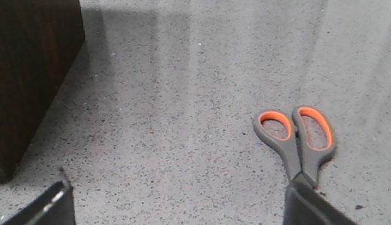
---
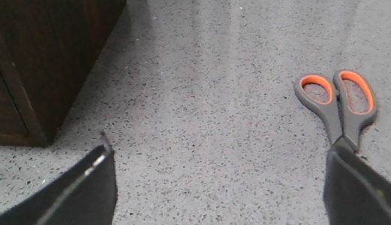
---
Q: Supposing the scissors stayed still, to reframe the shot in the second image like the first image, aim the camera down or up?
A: up
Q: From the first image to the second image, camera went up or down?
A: down
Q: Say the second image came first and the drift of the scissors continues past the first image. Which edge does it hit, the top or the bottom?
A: the bottom
